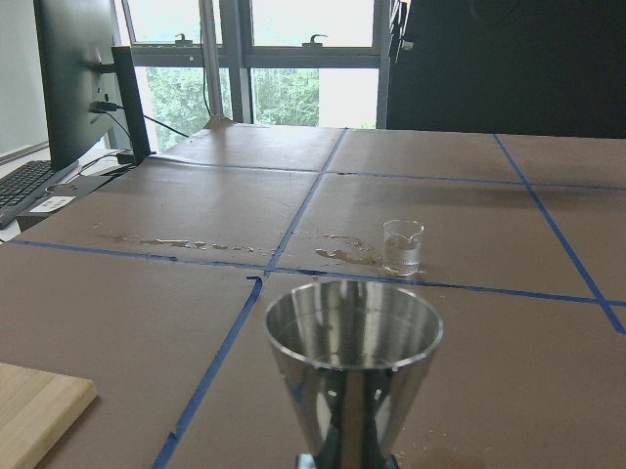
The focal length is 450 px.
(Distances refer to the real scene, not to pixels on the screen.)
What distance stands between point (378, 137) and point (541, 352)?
85.3 cm

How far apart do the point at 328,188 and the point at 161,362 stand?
507 millimetres

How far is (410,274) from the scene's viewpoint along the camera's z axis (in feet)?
1.904

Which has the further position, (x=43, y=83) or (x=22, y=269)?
(x=43, y=83)

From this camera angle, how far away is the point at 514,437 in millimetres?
357

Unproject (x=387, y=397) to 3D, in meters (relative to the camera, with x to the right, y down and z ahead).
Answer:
(0.032, 0.069, 0.196)

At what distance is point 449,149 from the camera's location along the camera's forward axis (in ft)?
3.574

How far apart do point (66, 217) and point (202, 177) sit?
0.268 metres

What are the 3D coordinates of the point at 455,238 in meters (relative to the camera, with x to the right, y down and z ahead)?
(0.209, 0.003, 0.670)

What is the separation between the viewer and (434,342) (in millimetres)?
205

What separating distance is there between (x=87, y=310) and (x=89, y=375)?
113 mm

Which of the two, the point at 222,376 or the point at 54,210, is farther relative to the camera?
the point at 54,210

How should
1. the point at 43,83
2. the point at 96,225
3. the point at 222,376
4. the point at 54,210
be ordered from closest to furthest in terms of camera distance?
the point at 222,376, the point at 96,225, the point at 43,83, the point at 54,210

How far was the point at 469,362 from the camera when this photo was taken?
43.5 cm

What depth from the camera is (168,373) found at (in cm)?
42.1

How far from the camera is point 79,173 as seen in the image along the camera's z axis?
3.995 ft

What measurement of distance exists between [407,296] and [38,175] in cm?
123.1

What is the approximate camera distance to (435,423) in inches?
14.57

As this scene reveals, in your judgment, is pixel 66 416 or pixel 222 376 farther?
pixel 222 376

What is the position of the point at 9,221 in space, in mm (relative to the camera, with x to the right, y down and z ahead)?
(-629, -33, 938)

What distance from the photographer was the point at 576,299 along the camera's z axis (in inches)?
20.77

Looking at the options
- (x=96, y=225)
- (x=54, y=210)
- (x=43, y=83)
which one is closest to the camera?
(x=96, y=225)

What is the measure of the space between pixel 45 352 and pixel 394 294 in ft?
1.265
